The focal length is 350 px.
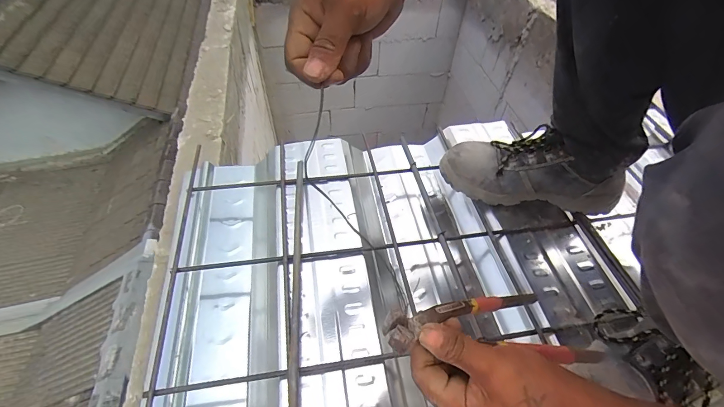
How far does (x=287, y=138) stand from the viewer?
8.149 ft

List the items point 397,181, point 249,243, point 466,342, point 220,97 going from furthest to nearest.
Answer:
point 220,97, point 397,181, point 249,243, point 466,342

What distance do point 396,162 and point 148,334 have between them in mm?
494

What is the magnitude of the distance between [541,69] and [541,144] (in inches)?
38.27

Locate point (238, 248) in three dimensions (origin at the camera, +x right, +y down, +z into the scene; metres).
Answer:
(-0.195, 0.072, 0.548)

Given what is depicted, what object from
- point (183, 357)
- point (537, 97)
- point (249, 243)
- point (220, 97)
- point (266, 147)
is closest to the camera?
point (183, 357)

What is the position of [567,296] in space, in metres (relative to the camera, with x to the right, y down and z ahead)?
(0.281, 0.128, 0.476)

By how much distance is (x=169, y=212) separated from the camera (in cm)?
61.1

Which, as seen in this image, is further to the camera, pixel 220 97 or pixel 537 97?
pixel 537 97

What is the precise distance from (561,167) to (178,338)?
572 mm

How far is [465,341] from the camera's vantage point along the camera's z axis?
238 millimetres

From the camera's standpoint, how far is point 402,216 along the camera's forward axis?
59.9 centimetres

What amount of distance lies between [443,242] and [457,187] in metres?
0.095

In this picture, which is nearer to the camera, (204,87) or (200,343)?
(200,343)

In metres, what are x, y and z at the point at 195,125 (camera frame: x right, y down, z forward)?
(-0.373, -0.176, 0.780)

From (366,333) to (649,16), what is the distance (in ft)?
2.438

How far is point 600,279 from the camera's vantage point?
19.55 inches

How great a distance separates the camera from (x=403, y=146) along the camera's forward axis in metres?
0.692

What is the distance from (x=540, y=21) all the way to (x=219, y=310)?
1477 millimetres

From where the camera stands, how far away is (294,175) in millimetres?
598

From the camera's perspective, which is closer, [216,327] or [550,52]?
[216,327]

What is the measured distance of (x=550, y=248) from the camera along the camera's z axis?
540 millimetres

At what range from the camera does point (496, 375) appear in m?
0.221
